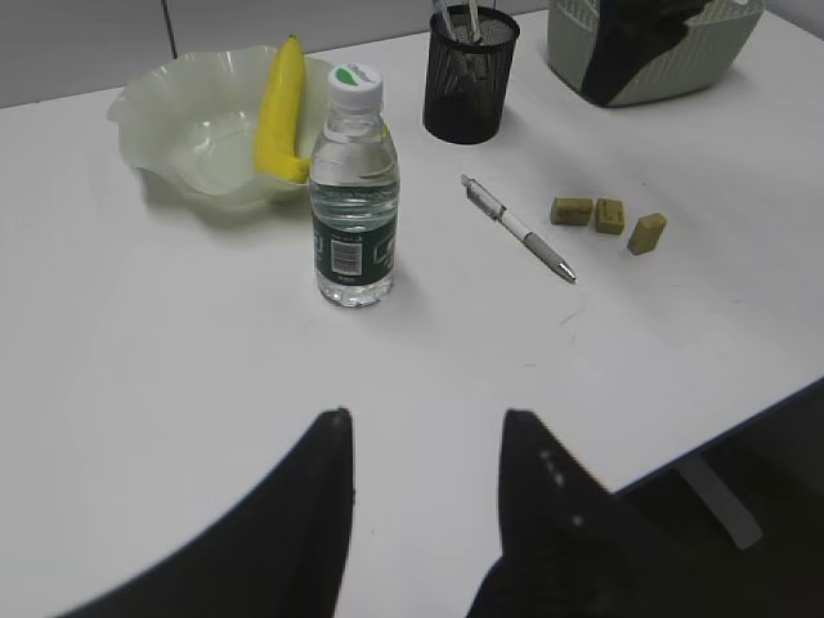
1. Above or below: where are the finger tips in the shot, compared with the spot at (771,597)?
above
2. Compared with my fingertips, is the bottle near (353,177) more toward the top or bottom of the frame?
top
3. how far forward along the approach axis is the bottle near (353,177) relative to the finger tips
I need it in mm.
282 mm
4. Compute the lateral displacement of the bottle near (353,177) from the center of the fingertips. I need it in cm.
left 4.0 cm
